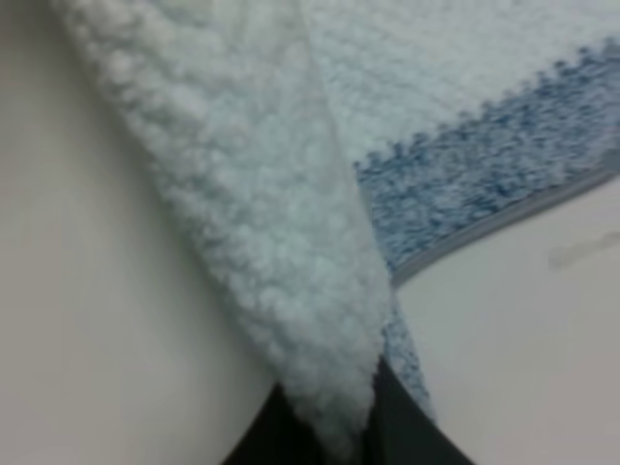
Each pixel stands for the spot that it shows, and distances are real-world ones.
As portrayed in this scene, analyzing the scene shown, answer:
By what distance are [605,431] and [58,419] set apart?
0.814 ft

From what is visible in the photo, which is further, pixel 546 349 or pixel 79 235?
pixel 546 349

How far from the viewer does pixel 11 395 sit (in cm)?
23.9

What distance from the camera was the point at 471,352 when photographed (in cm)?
25.9

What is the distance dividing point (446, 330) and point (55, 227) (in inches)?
6.41

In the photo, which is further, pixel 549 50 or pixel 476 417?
pixel 476 417

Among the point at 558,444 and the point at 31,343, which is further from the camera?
the point at 558,444

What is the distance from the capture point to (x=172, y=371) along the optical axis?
0.244 metres

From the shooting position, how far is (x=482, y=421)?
0.273 m

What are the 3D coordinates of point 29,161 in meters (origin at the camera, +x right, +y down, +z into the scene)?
(-0.101, -0.026, 0.213)

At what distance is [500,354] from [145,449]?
0.518 ft

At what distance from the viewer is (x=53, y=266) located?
0.742ft

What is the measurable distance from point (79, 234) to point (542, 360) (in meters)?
0.203

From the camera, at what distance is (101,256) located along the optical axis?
0.226m

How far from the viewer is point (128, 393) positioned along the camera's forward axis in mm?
243

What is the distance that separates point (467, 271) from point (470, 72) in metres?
0.081

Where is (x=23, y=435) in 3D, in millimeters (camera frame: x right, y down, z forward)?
(-118, 82, 243)

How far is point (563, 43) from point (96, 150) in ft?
0.577

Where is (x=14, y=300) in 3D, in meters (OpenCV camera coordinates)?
(-0.114, 0.025, 0.228)

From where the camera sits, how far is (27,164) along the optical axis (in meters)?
0.214

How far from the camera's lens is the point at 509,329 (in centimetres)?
25.9
